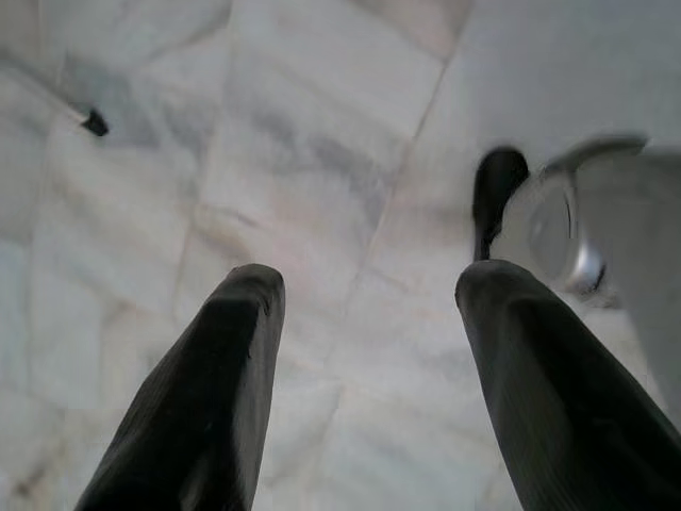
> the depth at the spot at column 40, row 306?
Roughly 81.3 centimetres
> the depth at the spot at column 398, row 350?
Roughly 66.4 centimetres
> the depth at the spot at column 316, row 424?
Roughly 71.6 centimetres
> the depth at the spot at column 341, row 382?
Roughly 69.1 centimetres
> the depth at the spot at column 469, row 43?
Roughly 55.8 centimetres
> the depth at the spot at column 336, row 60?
Roughly 58.4 centimetres
